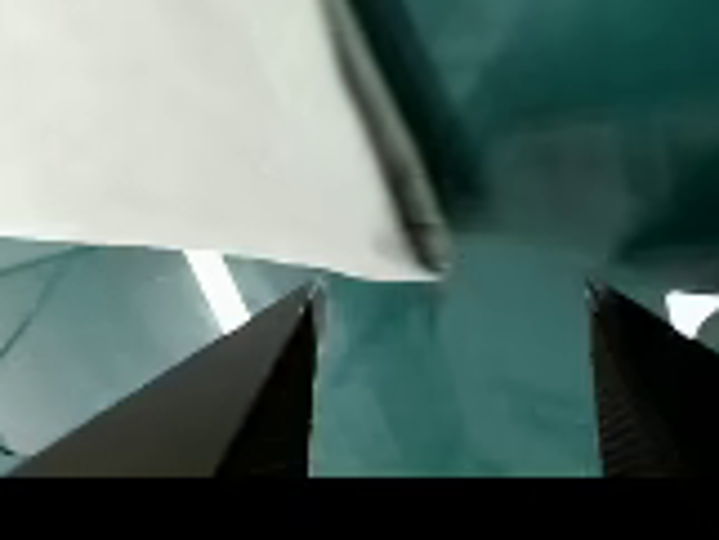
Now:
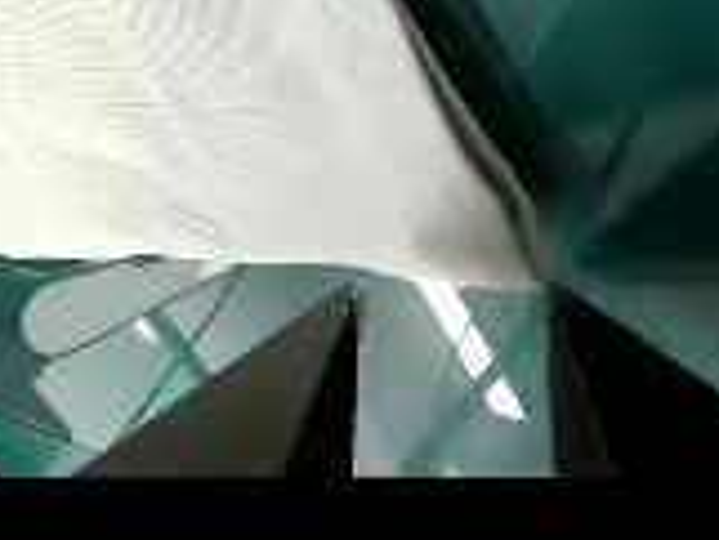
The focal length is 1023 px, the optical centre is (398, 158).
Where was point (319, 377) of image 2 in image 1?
on the gripper
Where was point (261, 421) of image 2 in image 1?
on the gripper
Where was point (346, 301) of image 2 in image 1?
on the gripper
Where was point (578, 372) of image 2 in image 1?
on the gripper
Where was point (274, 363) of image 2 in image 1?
on the gripper
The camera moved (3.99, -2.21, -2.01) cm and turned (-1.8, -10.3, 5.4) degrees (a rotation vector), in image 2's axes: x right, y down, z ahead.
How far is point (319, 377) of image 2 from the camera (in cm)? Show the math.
Match in image 1: it moves with the camera, so can't triangulate
Depth: about 12.9 cm
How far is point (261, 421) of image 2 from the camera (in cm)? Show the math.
Match in image 1: it moves with the camera, so can't triangulate
Depth: about 11.5 cm
